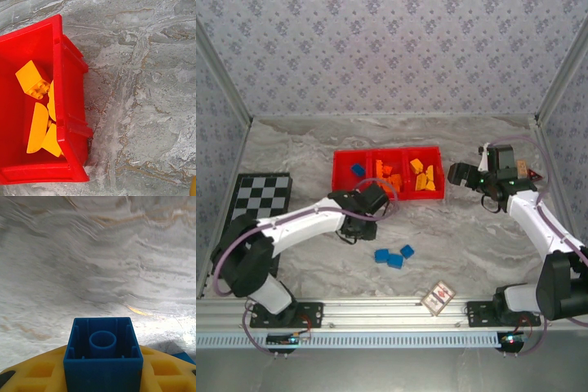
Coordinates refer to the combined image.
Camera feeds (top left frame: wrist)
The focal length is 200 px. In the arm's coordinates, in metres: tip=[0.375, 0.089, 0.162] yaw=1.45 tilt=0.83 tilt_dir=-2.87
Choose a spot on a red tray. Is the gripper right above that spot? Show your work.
Red tray: at (72, 106)
Spot straight below the gripper: (143, 178)
Gap right in the image ≈ -0.063 m
Gap up in the image ≈ 0.078 m
Image right, in the arm's axes = (cos(yaw), sin(yaw)) = (cos(1.45), sin(1.45)) = (0.121, 0.993)
Image up, in the arm's axes = (-sin(yaw), cos(yaw)) = (-0.993, 0.121)
Move = gap right × image right + gap up × image up = -0.063 × (0.121, 0.993) + 0.078 × (-0.993, 0.121) = (-0.085, -0.053) m
Target = tip + move = (0.375, 0.089) + (-0.085, -0.053) = (0.290, 0.036) m
Distance to move = √((-0.085)² + (-0.053)²) = 0.100 m
Lined up (within 0.02 m)? 0.100 ≥ 0.02, so no
